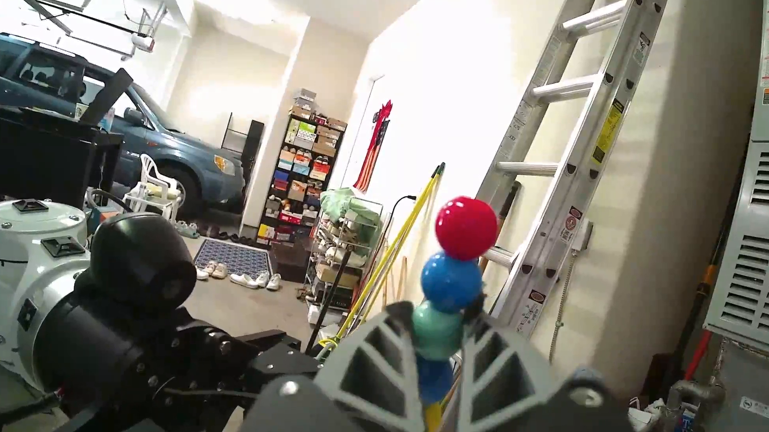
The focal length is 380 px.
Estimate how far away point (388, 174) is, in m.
3.215
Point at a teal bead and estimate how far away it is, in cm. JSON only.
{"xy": [436, 330], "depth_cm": 10.1}
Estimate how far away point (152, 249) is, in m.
0.140
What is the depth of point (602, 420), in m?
0.067
